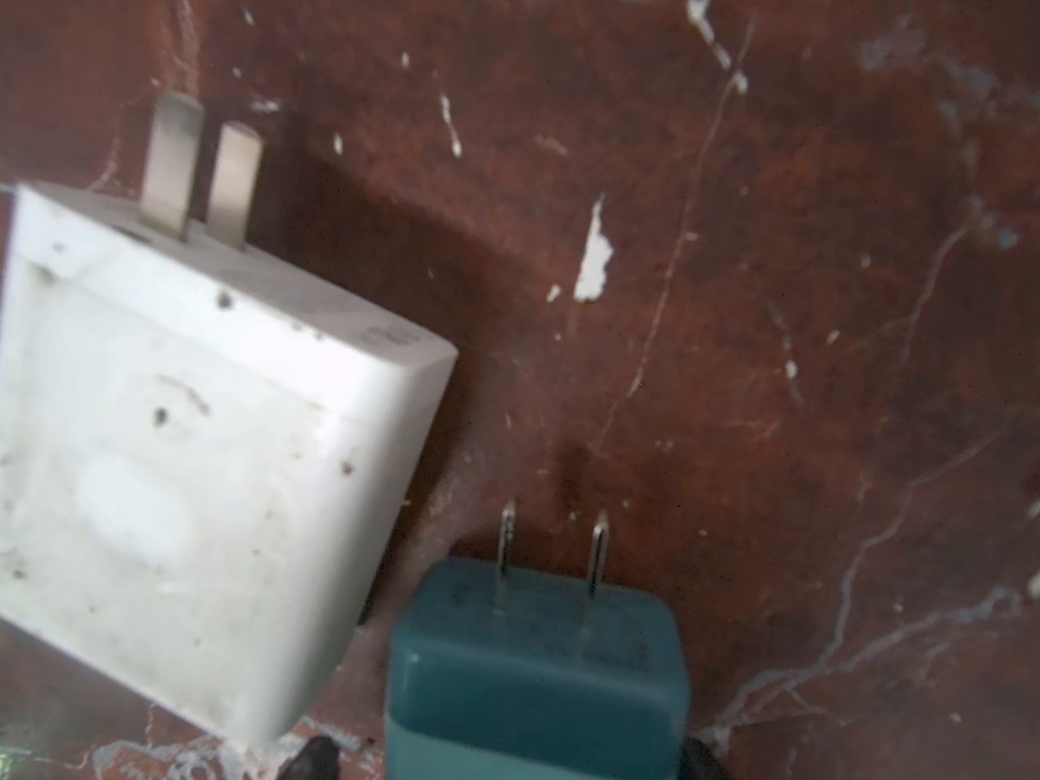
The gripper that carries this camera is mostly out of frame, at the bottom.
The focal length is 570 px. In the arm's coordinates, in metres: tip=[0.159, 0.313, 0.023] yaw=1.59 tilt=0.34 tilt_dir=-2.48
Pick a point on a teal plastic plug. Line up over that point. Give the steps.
Teal plastic plug: pixel (536, 706)
Going straight down, the gripper lands at: (489, 764)
Gap right in the picture ≈ 0.009 m
Gap up in the picture ≈ 0.019 m
Picture right, in the arm's axes = (cos(yaw), sin(yaw)) = (cos(1.59), sin(1.59)) = (-0.019, 1.000)
Picture up, in the arm's axes = (-sin(yaw), cos(yaw)) = (-1.000, -0.019)
Move = gap right · picture right + gap up · picture up = 0.009 · (-0.019, 1.000) + 0.019 · (-1.000, -0.019) = (-0.019, 0.009) m
Goal = tip + move = (0.159, 0.313) + (-0.019, 0.009) = (0.140, 0.322) m
Distance to move = √((-0.019)² + 0.009²) = 0.021 m
Lined up already (within 0.02 m)? 0.021 ≥ 0.02, so no
